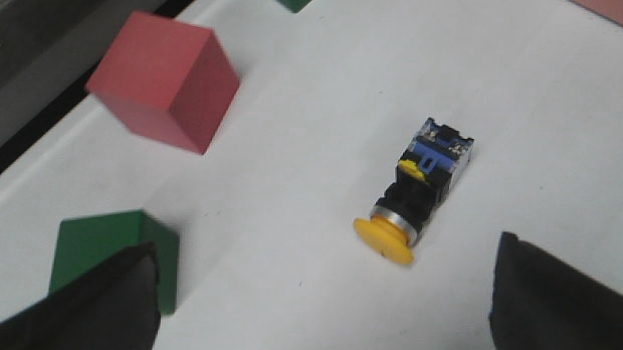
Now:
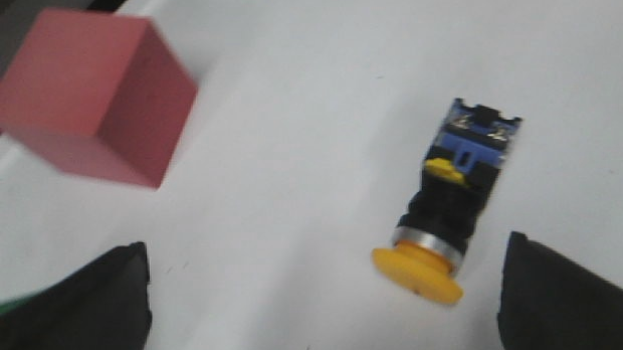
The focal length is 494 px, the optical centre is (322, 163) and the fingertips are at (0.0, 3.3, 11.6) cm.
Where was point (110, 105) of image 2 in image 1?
[178, 90]
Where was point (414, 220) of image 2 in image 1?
[387, 202]
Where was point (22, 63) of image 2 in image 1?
[117, 51]
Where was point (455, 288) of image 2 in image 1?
[410, 255]
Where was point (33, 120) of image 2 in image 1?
[124, 93]
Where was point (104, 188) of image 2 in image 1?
[162, 149]
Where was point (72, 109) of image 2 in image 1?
[152, 89]
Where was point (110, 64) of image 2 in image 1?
[181, 60]
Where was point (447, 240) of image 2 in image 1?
[407, 219]
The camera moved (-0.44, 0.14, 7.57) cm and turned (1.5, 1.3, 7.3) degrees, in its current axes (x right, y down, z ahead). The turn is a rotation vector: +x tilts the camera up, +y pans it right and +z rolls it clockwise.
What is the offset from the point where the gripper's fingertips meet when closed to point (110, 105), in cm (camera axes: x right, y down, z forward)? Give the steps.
In image 1: (178, 90)
Lens distortion: small
With the camera's turn undone = (178, 90) rotated by (-1.5, -1.3, -7.3) degrees = (159, 122)
Disparity in x = 159 - 110 = 49 px
Pixels from centre = 159 - 322 = -163 px
Depth = (focal length * move right - pixels from centre * move ahead) / disparity = (494 * (-0.44) - (-163) * 7.57) / 49 = (-217.36 - (-1233.91)) / 49 = 1016.55 / 49 = 20.7 cm
Right of the camera = (x - centre x) * depth / focal length = (110 - 322) * 20.7 / 494 = -8.9 cm
Down from the camera = (y - centre y) * depth / focal length = (105 - 163) * 20.7 / 494 = -2.4 cm
Offset = (right, down, depth) - fingertips = (-8.9, -2.4, 20.7) - (0.0, 3.3, 11.6) = (-8.9, -5.7, 9.1) cm
Between the fingers? no
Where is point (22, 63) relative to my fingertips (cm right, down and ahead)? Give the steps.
In image 1: (117, 51)
Lens distortion: small
With the camera's turn undone = (117, 51) rotated by (-1.5, -1.3, -7.3) degrees = (93, 91)
Disparity in x = 93 - 22 = 71 px
Pixels from centre = 93 - 322 = -229 px
Depth = (focal length * move right - pixels from centre * move ahead) / disparity = (494 * (-0.44) - (-229) * 7.57) / 71 = (-217.36 - (-1733.53)) / 71 = 1516.17 / 71 = 21.4 cm
Right of the camera ≈ -12.8 cm
Down from the camera ≈ -4.3 cm
Offset = (right, down, depth) - fingertips = (-12.8, -4.3, 21.4) - (0.0, 3.3, 11.6) = (-12.8, -7.6, 9.8) cm
Between the fingers? no
